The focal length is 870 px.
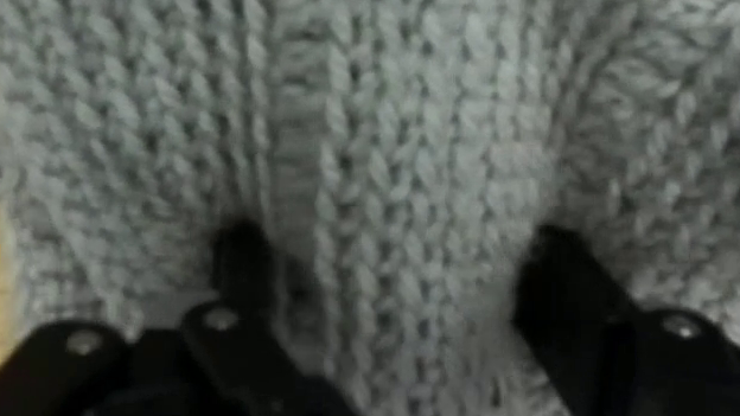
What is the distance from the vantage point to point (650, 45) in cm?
13.9

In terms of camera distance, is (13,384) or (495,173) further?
(495,173)

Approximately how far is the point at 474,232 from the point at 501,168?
11 millimetres

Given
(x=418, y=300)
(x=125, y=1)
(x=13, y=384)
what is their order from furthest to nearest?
1. (x=418, y=300)
2. (x=125, y=1)
3. (x=13, y=384)

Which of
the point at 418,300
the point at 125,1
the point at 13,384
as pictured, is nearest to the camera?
the point at 13,384

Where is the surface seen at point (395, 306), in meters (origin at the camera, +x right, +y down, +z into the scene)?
(0.004, 0.017, 0.150)

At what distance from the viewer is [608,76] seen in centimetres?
14.3

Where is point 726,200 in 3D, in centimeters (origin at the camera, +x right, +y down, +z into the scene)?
(5.6, -0.1, 14.9)

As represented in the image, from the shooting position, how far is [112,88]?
0.133 meters

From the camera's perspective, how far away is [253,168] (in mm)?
142

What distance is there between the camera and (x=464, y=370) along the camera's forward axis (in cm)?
15.9

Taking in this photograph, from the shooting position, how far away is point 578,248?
159 mm

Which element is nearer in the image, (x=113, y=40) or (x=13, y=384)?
(x=13, y=384)

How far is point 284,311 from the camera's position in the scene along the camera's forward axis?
15.2 centimetres

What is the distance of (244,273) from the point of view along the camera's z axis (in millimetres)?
139

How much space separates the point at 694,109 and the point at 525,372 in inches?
2.20

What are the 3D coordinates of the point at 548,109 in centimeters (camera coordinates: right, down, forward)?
(2.8, -1.6, 14.5)

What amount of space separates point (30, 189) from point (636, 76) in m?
0.100

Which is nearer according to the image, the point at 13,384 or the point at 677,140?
the point at 13,384

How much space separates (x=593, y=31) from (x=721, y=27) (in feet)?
0.057

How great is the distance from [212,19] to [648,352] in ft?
0.255

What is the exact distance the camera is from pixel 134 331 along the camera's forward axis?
5.90 inches

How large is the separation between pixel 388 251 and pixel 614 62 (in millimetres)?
46
